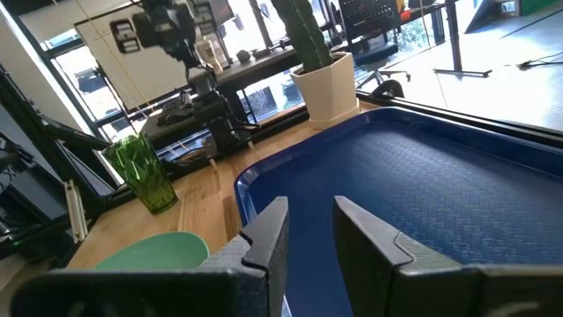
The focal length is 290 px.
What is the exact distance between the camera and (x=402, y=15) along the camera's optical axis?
7.978ft

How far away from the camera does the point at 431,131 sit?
47.9cm

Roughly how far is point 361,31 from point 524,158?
89.93 inches

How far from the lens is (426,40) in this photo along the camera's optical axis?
350.9cm

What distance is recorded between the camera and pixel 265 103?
10.995 feet

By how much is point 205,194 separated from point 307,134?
270 millimetres

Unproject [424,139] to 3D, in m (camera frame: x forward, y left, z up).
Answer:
(0.471, -0.235, 0.031)

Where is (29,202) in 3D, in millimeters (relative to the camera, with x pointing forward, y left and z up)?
(2762, 2420, -427)

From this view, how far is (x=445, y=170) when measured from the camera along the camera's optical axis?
0.383m

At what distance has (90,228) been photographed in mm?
692

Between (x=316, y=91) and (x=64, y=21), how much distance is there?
3.613m

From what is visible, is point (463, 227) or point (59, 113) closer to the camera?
point (463, 227)

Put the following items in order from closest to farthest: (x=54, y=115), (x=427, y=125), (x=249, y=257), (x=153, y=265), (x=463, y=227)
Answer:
(x=249, y=257)
(x=463, y=227)
(x=153, y=265)
(x=427, y=125)
(x=54, y=115)

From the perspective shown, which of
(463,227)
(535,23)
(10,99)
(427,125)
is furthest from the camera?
(535,23)

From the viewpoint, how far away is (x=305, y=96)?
654mm

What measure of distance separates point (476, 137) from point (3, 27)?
3941mm

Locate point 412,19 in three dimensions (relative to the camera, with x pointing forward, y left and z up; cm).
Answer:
(245.9, -112.9, 119.4)

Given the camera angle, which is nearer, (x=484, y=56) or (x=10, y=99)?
(x=10, y=99)

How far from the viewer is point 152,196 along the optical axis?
23.46 inches

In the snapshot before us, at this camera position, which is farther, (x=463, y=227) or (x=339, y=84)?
(x=339, y=84)

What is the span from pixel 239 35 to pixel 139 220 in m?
1.770

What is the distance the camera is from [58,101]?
304.6cm

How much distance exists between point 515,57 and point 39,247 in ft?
12.621
